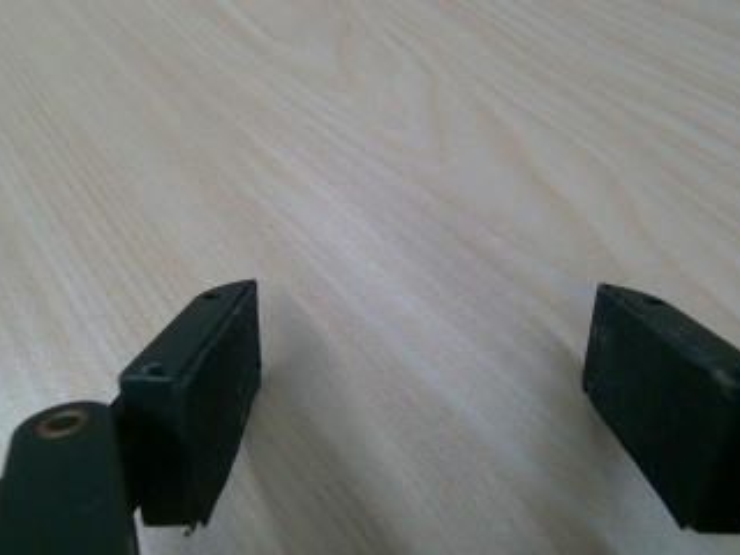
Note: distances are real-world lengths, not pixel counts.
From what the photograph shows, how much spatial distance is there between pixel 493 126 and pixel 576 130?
0.93 inches

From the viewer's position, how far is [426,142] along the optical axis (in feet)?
0.46

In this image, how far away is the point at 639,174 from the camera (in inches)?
5.27

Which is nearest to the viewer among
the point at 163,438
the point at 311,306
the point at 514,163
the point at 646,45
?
the point at 163,438

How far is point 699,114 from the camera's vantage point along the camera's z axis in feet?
0.48

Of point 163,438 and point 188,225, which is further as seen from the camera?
point 188,225

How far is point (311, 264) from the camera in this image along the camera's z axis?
120 millimetres

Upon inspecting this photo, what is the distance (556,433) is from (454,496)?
0.95 inches

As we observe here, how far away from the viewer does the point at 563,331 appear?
0.11m

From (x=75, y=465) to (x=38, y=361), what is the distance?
2.65 inches

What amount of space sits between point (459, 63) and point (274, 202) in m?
0.08

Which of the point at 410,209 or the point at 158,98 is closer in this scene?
the point at 410,209

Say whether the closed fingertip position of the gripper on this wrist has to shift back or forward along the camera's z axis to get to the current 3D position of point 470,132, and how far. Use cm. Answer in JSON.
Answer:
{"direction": "forward", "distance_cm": 2.9}

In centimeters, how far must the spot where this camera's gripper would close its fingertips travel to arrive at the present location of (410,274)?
1.1

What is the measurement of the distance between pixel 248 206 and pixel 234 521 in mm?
73

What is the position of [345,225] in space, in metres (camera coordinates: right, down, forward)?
(-0.006, -0.013, 0.126)

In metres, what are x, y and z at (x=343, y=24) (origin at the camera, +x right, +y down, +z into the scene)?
(-0.009, -0.084, 0.166)

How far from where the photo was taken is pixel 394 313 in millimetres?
114

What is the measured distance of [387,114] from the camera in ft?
0.48

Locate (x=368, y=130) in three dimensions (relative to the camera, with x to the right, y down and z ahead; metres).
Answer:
(0.000, -0.042, 0.142)

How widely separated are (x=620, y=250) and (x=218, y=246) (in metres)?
0.10

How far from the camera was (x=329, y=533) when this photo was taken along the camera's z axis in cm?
9.1

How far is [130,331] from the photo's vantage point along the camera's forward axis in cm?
11.2

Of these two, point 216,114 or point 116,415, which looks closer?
point 116,415

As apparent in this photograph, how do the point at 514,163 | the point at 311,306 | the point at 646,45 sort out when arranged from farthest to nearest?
the point at 646,45
the point at 514,163
the point at 311,306

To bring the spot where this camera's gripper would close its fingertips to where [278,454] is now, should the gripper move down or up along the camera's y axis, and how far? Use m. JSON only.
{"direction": "down", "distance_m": 0.026}

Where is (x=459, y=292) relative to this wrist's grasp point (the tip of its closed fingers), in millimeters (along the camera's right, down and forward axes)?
(11, -5, 4)
